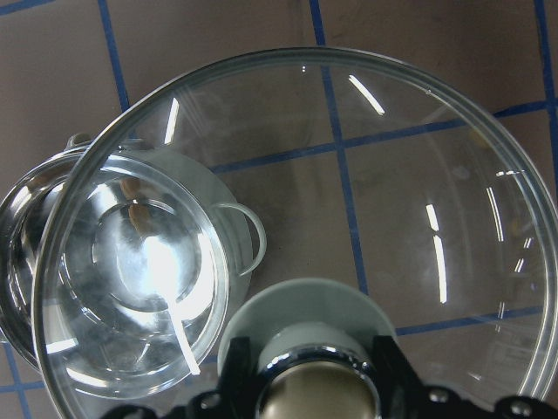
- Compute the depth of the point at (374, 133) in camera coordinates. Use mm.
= 459
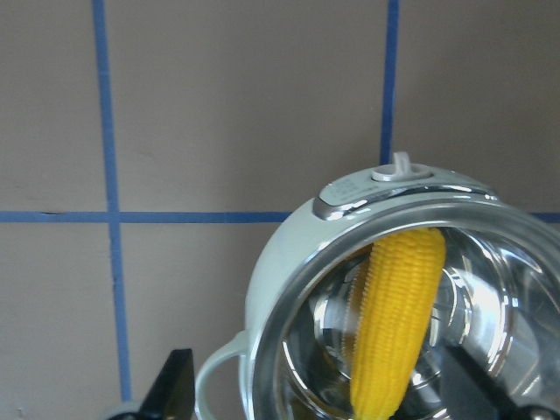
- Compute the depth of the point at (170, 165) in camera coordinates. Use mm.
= 355
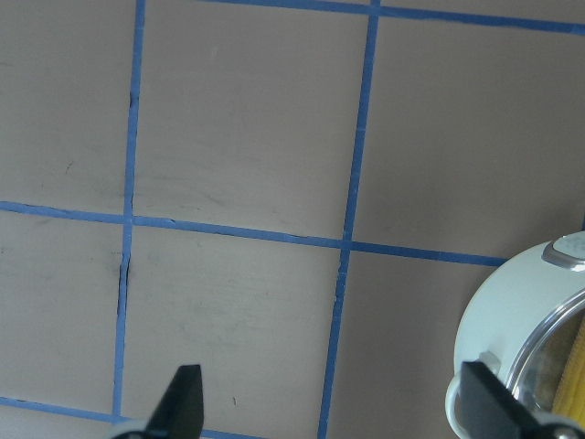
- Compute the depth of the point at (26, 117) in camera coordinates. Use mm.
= 463
